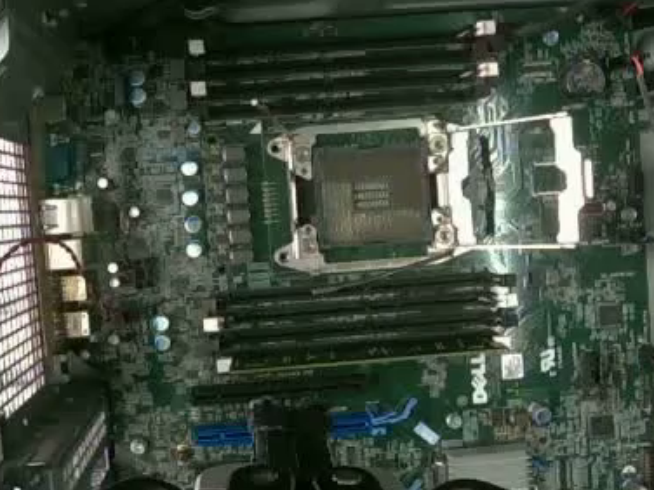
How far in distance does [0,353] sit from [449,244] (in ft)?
0.719

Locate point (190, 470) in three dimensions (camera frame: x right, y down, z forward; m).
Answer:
(-0.071, 0.117, 0.352)

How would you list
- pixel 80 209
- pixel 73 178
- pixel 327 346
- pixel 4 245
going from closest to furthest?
pixel 4 245, pixel 80 209, pixel 73 178, pixel 327 346

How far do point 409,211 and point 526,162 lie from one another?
0.217 feet

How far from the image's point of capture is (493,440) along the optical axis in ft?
1.219

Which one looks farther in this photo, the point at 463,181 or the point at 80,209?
the point at 463,181

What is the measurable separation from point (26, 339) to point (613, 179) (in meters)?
0.298

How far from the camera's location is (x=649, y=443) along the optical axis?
1.252 ft

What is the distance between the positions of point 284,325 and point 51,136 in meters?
0.151

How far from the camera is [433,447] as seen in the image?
1.206 ft

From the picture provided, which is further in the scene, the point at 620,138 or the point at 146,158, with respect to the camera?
the point at 620,138

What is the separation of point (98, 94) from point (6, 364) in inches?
6.01

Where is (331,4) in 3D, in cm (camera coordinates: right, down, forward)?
(0.2, -11.9, 33.6)

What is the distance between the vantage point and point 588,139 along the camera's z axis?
14.53 inches

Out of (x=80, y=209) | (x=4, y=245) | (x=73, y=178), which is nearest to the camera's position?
(x=4, y=245)

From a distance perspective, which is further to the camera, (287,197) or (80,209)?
(287,197)

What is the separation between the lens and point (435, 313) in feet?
1.184

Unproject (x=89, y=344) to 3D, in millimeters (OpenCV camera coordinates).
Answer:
(-120, 51, 337)

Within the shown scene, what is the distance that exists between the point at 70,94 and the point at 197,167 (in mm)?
75

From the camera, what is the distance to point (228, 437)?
348mm

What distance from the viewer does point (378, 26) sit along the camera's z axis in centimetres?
35.0

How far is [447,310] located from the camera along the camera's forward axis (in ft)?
1.187

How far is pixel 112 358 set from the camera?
343 mm
